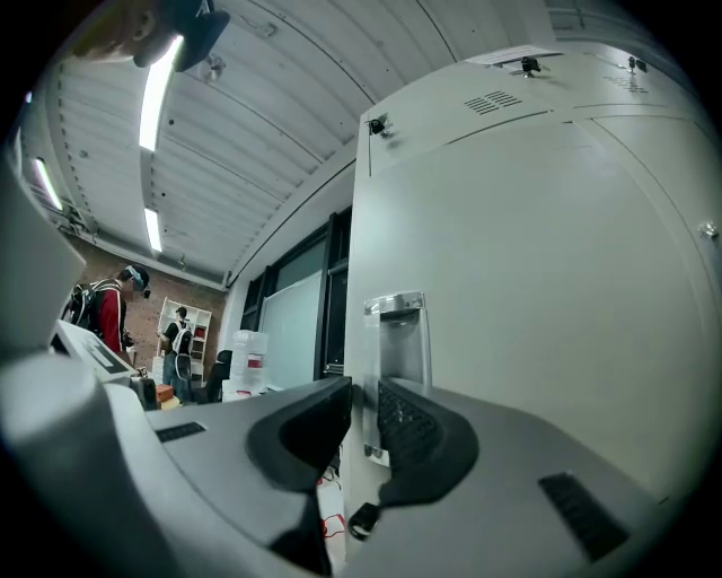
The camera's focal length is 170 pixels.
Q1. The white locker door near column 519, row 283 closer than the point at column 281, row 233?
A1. Yes

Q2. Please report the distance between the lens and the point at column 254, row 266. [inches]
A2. 109.5 in

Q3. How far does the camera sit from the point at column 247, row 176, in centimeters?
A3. 147.8 cm

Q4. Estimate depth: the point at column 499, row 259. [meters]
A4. 0.101 m

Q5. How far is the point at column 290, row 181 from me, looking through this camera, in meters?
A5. 1.624 m

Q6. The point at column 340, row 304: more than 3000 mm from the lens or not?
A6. No

